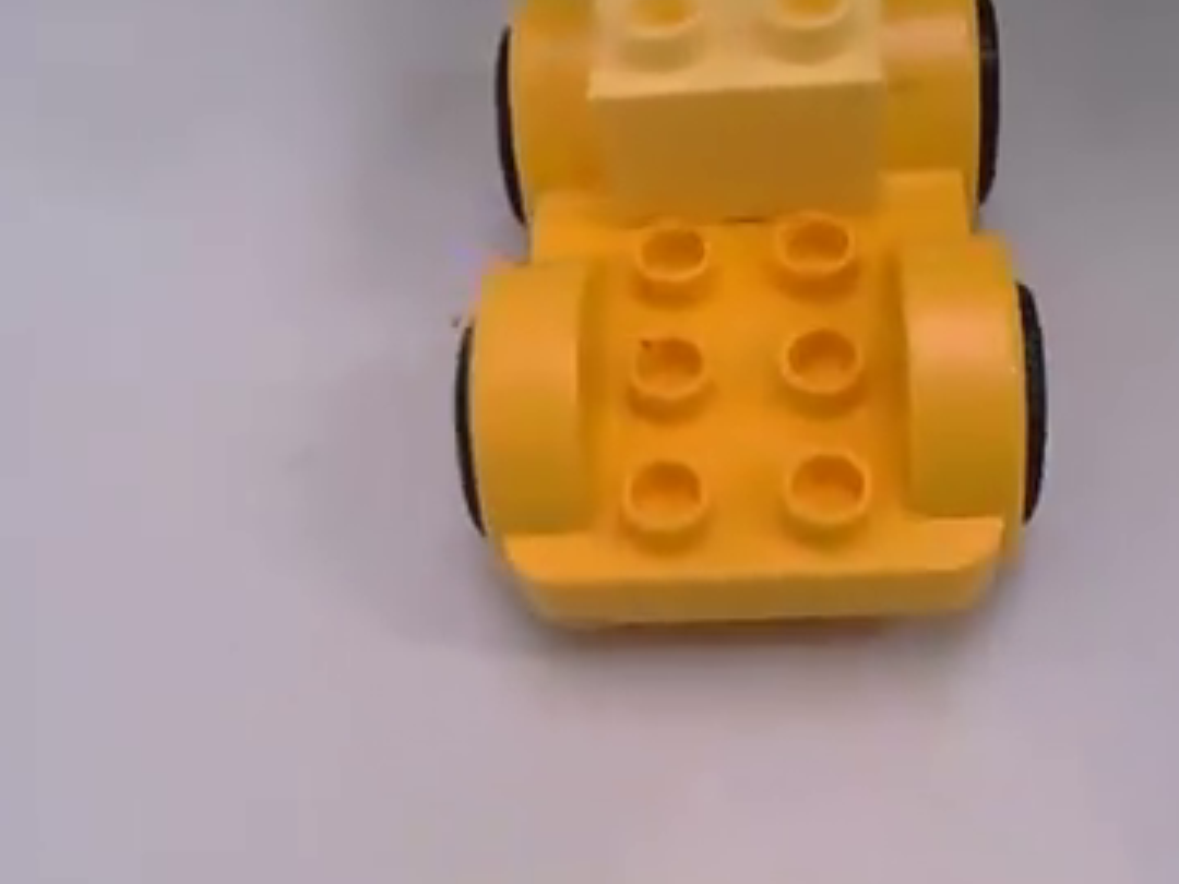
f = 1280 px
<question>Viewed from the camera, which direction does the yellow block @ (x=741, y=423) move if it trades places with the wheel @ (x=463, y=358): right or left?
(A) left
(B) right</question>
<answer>A</answer>
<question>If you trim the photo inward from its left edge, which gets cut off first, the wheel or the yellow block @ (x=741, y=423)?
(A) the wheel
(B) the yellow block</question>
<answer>A</answer>
